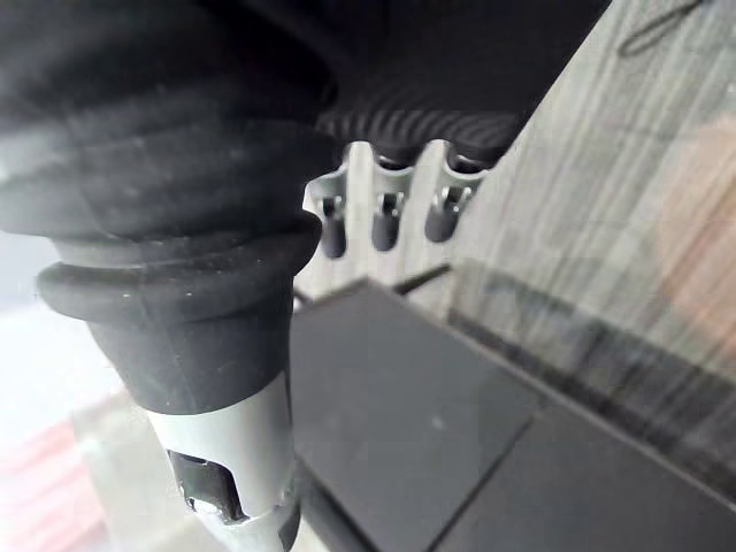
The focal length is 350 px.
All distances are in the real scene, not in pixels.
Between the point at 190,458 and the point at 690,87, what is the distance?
66.1 centimetres

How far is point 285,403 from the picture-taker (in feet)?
0.247

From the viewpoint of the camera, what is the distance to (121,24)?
3.5 cm

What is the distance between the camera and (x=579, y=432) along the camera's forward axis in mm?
447

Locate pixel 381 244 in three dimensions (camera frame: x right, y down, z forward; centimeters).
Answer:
(1.3, -2.7, 19.5)

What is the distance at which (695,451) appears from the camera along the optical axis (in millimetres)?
553

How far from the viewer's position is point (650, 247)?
50.6 centimetres

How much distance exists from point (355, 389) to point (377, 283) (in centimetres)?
22.4

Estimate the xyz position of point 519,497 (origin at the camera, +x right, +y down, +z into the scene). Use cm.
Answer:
(17.5, 22.3, 37.5)

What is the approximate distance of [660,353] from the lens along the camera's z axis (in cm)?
54.7

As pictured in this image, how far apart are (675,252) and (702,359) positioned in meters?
0.173

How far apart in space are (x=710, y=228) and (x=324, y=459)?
22.90 inches

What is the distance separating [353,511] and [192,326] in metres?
0.361

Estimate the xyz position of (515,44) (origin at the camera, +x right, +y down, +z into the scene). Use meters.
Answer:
(0.029, -0.047, 0.063)

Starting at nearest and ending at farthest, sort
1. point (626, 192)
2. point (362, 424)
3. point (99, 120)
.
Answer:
point (99, 120), point (362, 424), point (626, 192)

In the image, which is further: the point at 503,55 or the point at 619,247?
the point at 619,247

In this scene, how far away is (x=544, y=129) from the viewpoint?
56.0cm

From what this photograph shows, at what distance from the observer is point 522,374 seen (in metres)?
0.513

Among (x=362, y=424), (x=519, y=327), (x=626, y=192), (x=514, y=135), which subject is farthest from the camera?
(x=519, y=327)

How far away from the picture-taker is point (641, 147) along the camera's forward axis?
0.478 metres

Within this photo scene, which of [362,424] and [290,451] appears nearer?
[290,451]

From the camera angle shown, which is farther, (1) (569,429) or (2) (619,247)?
(2) (619,247)

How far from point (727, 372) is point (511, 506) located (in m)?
0.417
